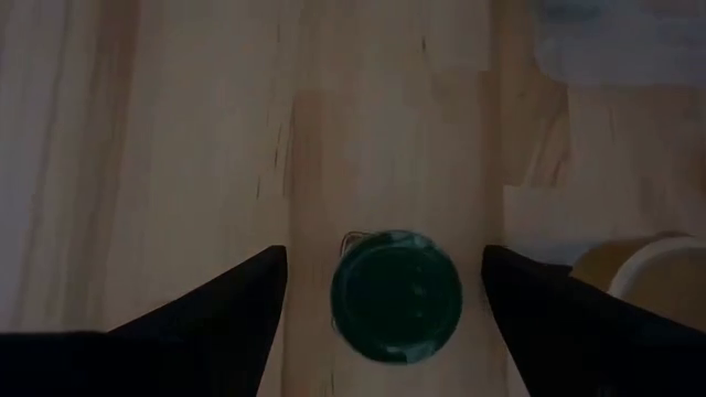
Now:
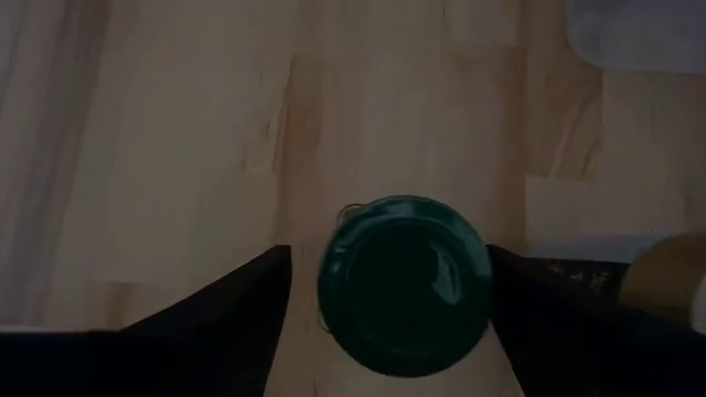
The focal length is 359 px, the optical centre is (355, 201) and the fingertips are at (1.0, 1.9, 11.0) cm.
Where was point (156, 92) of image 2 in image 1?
[178, 129]
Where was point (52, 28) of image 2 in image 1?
[85, 79]
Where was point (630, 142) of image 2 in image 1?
[595, 150]
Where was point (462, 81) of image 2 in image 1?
[444, 104]
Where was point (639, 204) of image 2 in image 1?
[606, 207]
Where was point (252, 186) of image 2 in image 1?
[266, 207]
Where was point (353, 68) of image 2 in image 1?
[348, 98]
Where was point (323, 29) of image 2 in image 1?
[320, 65]
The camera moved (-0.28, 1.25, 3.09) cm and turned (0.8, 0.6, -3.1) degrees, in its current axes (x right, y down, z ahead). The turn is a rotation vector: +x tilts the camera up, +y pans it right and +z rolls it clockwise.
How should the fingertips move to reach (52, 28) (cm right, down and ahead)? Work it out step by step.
Same point in image 1: (85, 79)
Lens distortion: small
Without the rotation = (85, 79) rotated by (-0.8, -0.6, 3.1) degrees = (87, 69)
Disparity in y = 69 - 28 = 41 px
Pixels from centre = 69 - 201 = -132 px
Depth = (focal length * move down - pixels from centre * move ahead) / disparity = (359 * 1.25 - (-132) * 3.09) / 41 = (448.75 - (-407.88)) / 41 = 856.63 / 41 = 20.9 cm
Right of the camera: about -17.9 cm
Down from the camera: about -10.3 cm
From the fingertips = (right, down, depth) - fingertips = (-17.9, -10.3, 20.9) - (1.0, 1.9, 11.0) = (-18.9, -12.2, 9.9) cm
Is that point where the fingertips would close? no
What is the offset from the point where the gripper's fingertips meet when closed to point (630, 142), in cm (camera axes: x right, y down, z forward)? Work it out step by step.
Same point in image 1: (595, 150)
Lens distortion: small
Without the rotation = (595, 150) rotated by (-0.8, -0.6, 3.1) degrees = (591, 168)
Disparity in x = 591 - 630 = -39 px
Pixels from centre = 591 - 355 = 236 px
Depth = (focal length * move right - pixels from centre * move ahead) / disparity = (359 * (-0.28) - 236 * 3.09) / (-39) = (-100.52 - 729.24) / (-39) = -829.76 / (-39) = 21.3 cm
Right of the camera: about 16.6 cm
Down from the camera: about -3.6 cm
From the fingertips = (right, down, depth) - fingertips = (16.6, -3.6, 21.3) - (1.0, 1.9, 11.0) = (15.6, -5.5, 10.3) cm
Is that point where the fingertips would close? no
